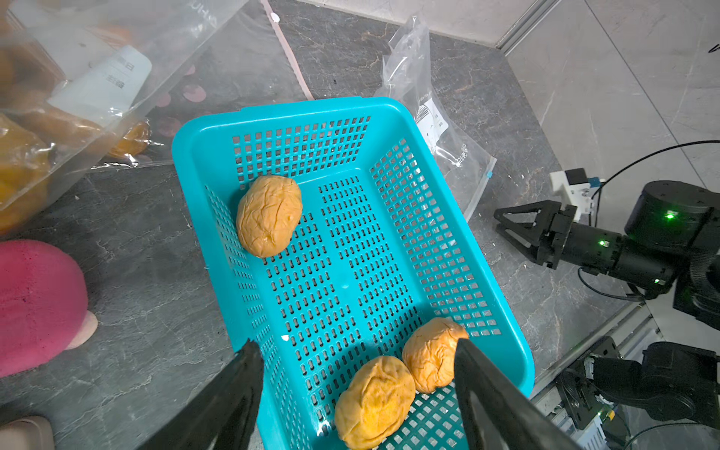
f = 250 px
1. Report the distance the white printed label located at 431,122 lies ahead of the fingertips along the gripper's heading. (Unit: centimetres)
37.7 centimetres
2. Is the smooth brown potato located at 373,405 within a radius of 30 centimetres around the gripper fingertips? Answer yes or no.
Yes
3. Am I supposed to move up or down in my camera frame to point at the white printed label located at 431,122?
Up
